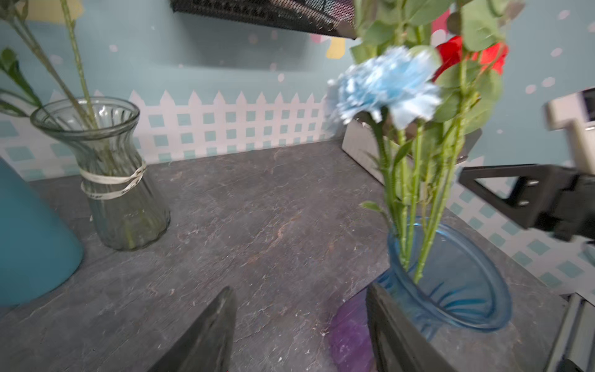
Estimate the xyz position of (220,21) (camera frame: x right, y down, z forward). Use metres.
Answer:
(-0.183, -0.337, 0.471)

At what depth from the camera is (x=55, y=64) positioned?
377 millimetres

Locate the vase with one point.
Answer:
(451, 289)

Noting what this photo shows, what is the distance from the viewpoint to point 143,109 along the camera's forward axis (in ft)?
1.588

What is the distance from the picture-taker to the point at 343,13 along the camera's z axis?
439 millimetres

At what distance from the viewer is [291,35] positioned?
1.867 feet

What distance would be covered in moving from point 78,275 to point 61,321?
6.1cm

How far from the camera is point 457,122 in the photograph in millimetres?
163

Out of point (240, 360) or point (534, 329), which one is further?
point (534, 329)

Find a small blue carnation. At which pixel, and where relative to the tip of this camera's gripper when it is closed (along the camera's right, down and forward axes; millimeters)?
(385,83), offset (47, -100, 20)

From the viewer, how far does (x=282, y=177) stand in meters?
0.583

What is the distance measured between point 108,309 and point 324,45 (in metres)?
0.738

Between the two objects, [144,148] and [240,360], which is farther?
[144,148]

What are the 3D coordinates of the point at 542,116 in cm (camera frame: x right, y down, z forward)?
(54.9, -13.6, 47.0)

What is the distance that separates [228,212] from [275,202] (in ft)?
0.363

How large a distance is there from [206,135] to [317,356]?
0.550 meters

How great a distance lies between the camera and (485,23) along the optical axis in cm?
14.1

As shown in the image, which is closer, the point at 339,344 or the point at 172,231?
the point at 339,344

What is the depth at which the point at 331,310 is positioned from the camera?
346 millimetres
